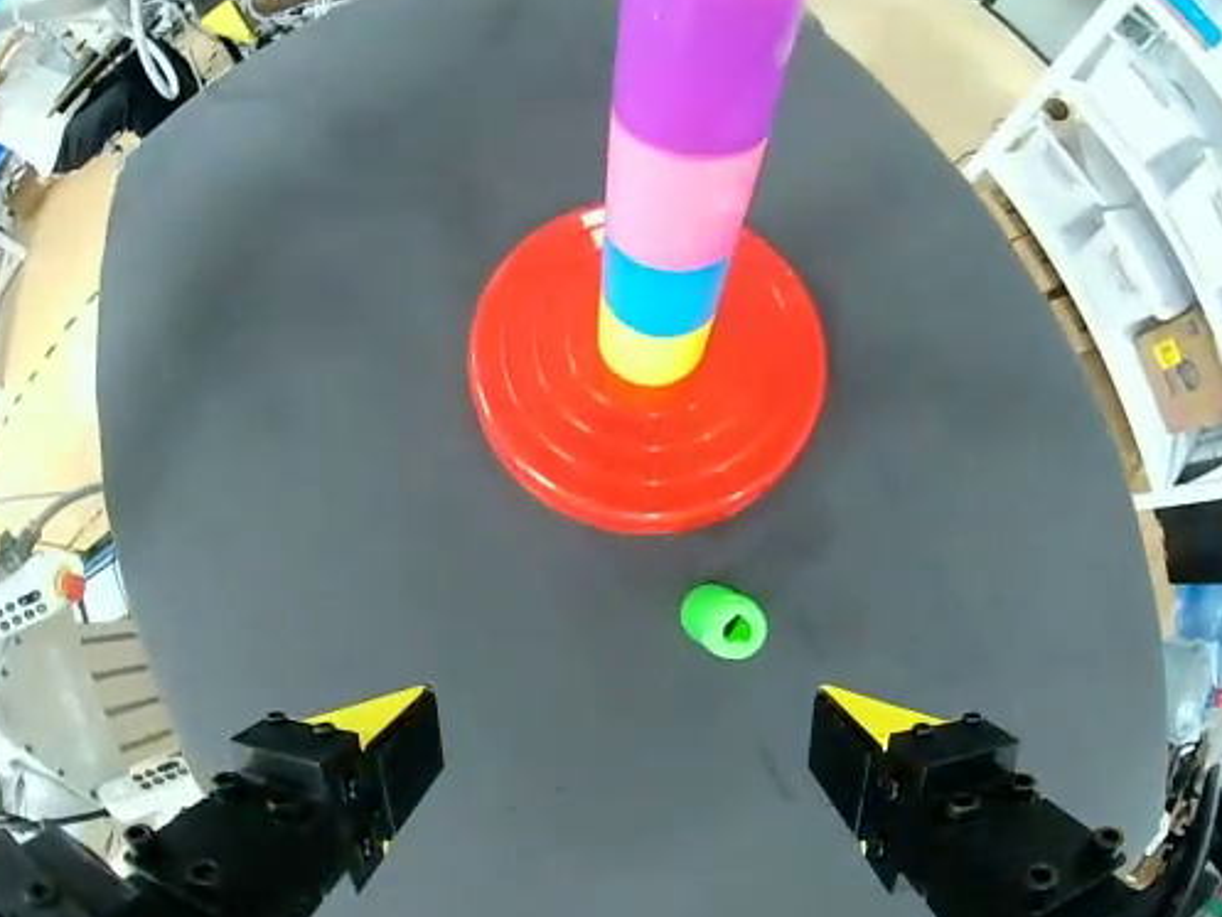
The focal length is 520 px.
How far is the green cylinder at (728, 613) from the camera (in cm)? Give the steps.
Physical span ≈ 2.4 cm
Endpoints: (703, 648), (743, 595)
Apparent span = √((743 - 703)² + (648 - 595)²) = 66 px
Depth = focal length × physical span / apparent span = 520 × 2.4 / 66 = 18.9 cm
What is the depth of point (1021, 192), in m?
0.939
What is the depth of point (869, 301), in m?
0.252
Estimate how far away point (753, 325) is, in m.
0.225
